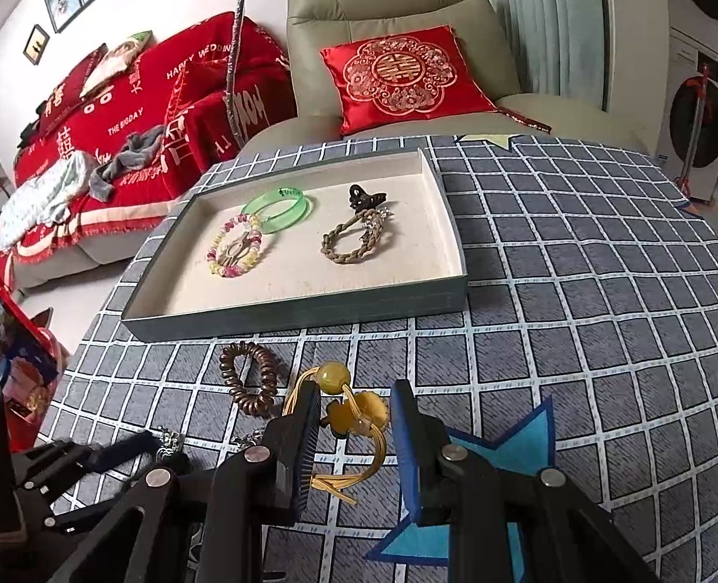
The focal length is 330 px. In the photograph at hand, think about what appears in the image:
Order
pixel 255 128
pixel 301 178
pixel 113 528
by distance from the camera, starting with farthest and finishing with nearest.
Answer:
pixel 255 128 > pixel 301 178 > pixel 113 528

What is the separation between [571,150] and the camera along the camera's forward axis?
1.204ft

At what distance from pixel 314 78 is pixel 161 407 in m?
1.068

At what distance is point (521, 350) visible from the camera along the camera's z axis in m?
0.196

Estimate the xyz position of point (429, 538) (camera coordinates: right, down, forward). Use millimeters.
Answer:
(37, 126, 132)

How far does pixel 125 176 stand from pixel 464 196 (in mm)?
1269

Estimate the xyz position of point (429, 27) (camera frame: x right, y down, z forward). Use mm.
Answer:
(232, -864, 809)

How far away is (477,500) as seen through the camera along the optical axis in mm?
59

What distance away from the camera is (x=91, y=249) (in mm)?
1152

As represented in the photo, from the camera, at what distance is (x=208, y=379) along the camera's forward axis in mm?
226

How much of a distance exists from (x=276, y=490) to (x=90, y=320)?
5.636 ft

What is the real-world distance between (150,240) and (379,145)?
1.149 feet

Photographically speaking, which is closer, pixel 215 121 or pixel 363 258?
pixel 363 258

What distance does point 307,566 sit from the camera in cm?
13.0

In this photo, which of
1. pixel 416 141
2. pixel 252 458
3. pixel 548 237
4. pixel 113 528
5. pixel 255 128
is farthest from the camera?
pixel 255 128

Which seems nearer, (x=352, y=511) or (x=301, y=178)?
(x=352, y=511)

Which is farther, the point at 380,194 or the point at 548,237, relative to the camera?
the point at 380,194

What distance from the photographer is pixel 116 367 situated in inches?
10.04

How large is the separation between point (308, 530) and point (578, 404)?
0.175 m

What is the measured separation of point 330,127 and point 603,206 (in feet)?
2.463

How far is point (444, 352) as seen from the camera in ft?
0.680

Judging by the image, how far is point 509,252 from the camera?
257mm

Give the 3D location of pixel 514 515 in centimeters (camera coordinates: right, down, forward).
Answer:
(3.9, 5.5, 6.2)
